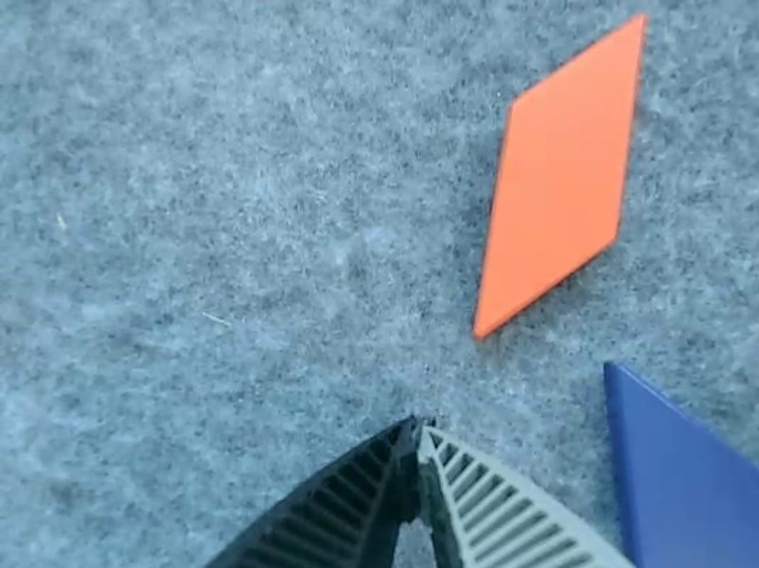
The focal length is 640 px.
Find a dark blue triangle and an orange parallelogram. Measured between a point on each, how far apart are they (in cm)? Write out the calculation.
Dark blue triangle: pixel (712, 526), depth ≈ 12.0 cm
Orange parallelogram: pixel (557, 202), depth ≈ 12.5 cm
Offset in the image plane ≈ 6.8 cm
Depth offset = 12.5 − 12.0 = 0.5 cm
Straight-line distance = √(offset in the image plane² + depth offset²) = √(6.8² + 0.5²) = 6.8 cm
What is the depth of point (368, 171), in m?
0.136
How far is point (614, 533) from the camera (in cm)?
12.8
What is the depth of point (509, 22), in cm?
13.8
